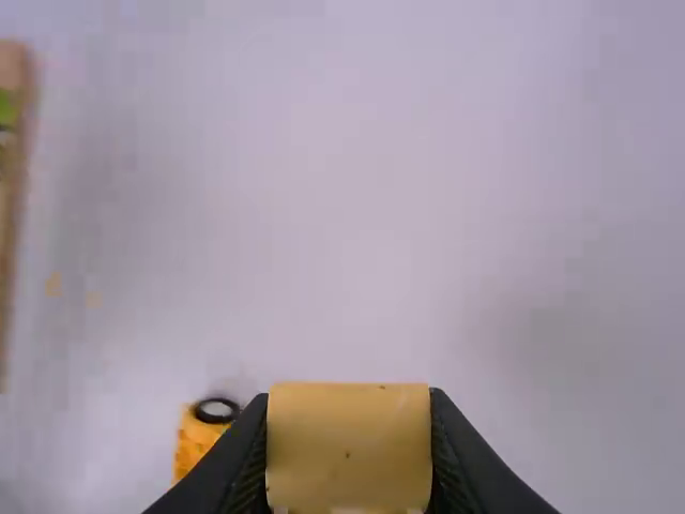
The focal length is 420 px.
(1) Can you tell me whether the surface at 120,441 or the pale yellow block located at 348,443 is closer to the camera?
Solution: the pale yellow block located at 348,443
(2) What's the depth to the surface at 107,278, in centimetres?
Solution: 34.7 cm
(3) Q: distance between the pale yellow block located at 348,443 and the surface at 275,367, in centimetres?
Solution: 18.4 cm
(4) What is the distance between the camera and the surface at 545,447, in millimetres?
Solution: 181 mm
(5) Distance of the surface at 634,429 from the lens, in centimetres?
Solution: 16.6 cm
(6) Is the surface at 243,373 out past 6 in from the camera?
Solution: yes
